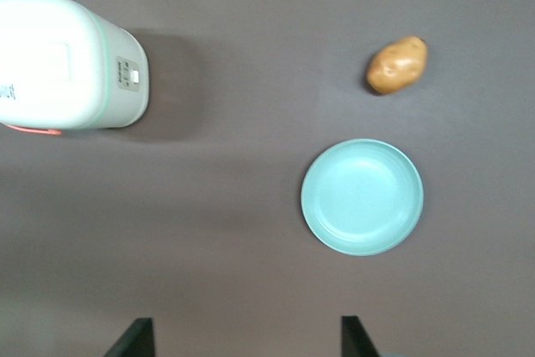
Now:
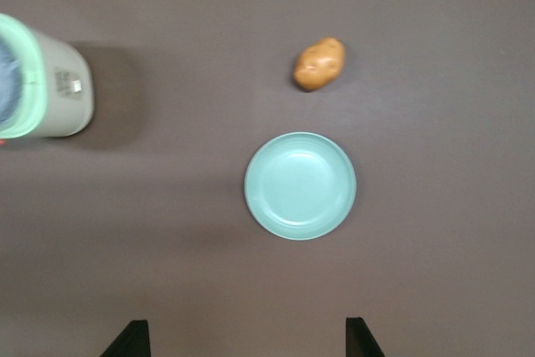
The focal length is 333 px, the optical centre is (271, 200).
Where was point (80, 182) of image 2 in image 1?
[129, 175]
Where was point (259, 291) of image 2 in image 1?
[305, 303]
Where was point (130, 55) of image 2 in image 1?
[190, 45]
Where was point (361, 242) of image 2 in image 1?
[421, 263]
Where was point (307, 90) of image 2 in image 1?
[379, 93]
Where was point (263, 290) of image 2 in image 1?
[308, 302]
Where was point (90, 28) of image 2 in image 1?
[152, 14]
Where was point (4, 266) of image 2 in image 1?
[50, 253]
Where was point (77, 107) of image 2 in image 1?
[133, 98]
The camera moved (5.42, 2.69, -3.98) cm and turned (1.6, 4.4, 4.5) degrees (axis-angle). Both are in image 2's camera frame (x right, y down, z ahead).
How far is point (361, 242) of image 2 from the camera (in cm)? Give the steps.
Match in image 1: (421, 263)
Lens distortion: small
Corrected for the turn = (421, 263) rotated by (-1.6, -4.4, -4.5) degrees = (397, 260)
Parallax in x = 397 - 361 = 36 px
Pixels from centre = 397 - 271 = 126 px
Depth = (focal length * move right - pixels from centre * move ahead) / parallax = (333 * 5.42 - 126 * (-3.98)) / 36 = (1804.86 - (-501.48)) / 36 = 2306.34 / 36 = 64.1 cm
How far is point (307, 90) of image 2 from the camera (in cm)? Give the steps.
Match in image 1: (379, 93)
Lens distortion: small
Corrected for the turn = (379, 93) rotated by (-1.6, -4.4, -4.5) degrees = (343, 98)
Parallax in x = 343 - 307 = 36 px
Pixels from centre = 343 - 271 = 72 px
Depth = (focal length * move right - pixels from centre * move ahead) / parallax = (333 * 5.42 - 72 * (-3.98)) / 36 = (1804.86 - (-286.56)) / 36 = 2091.42 / 36 = 58.1 cm
